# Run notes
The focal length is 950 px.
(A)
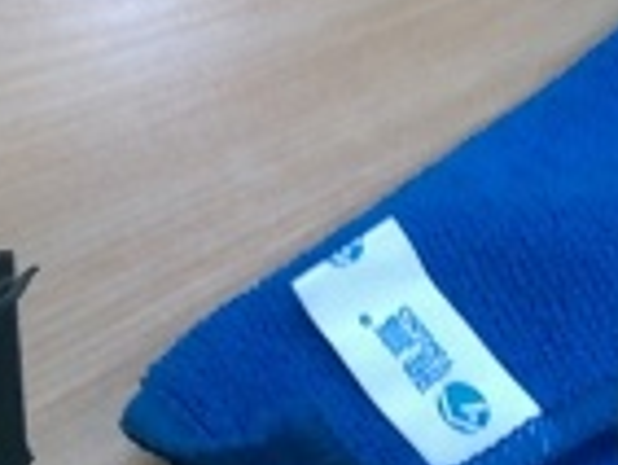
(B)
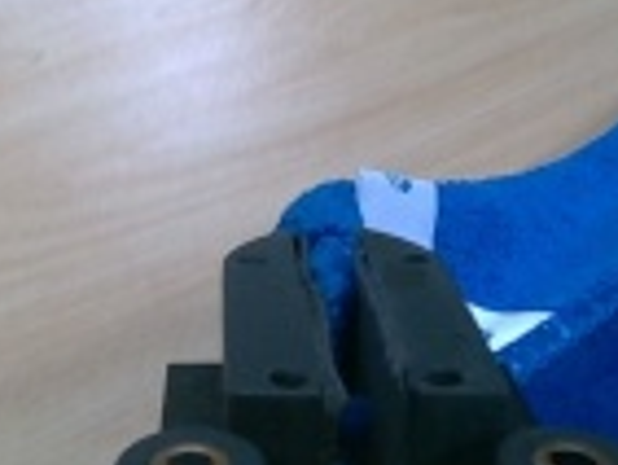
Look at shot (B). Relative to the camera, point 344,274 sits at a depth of 11.4 cm.
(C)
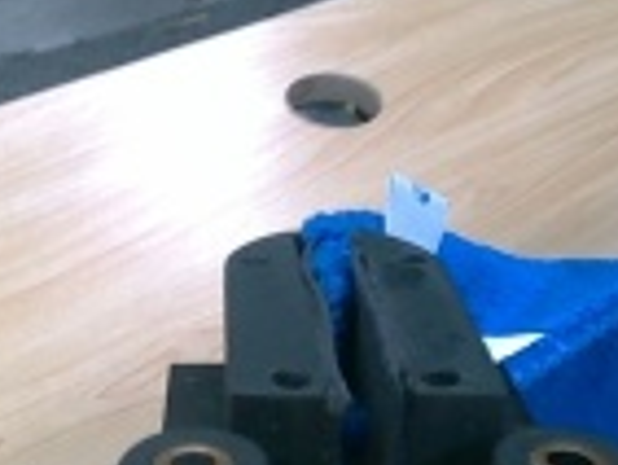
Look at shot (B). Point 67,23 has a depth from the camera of 27.6 cm.
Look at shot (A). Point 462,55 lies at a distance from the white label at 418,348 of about 8.9 cm.
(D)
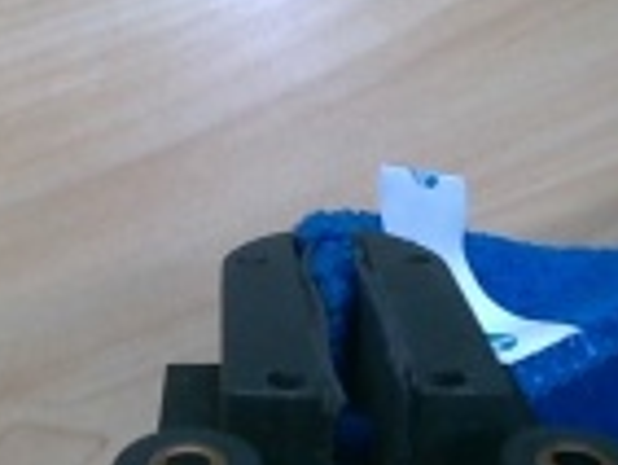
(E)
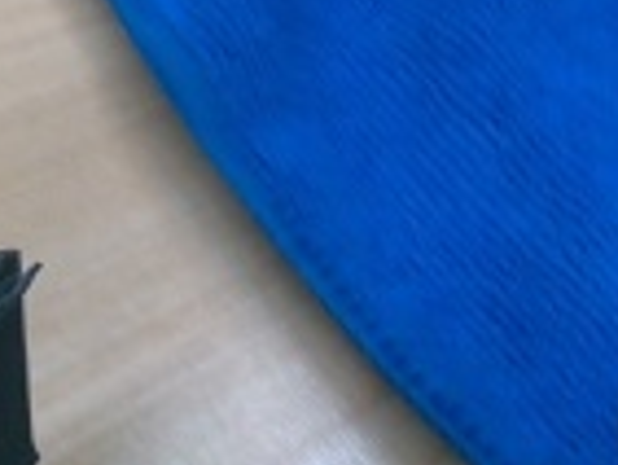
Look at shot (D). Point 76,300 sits 20.2 cm from the camera.
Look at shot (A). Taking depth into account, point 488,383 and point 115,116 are 8.9 cm apart.
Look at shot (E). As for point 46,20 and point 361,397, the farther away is point 46,20.
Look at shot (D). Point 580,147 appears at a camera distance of 24.6 cm.
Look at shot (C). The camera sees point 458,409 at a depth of 7.8 cm.
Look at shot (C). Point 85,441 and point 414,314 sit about 25.5 cm from each other.
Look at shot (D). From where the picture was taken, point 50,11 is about 25.8 cm away.
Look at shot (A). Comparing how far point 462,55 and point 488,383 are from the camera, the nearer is point 488,383.
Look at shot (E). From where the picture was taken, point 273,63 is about 14.5 cm away.
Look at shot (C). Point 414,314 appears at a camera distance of 9.3 cm.
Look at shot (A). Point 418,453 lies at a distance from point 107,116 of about 9.0 cm.
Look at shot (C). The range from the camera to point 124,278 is 38.5 cm.
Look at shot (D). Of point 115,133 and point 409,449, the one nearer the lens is point 409,449.
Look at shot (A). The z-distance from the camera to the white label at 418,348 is 13.9 cm.
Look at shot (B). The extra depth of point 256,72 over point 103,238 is 4.9 cm.
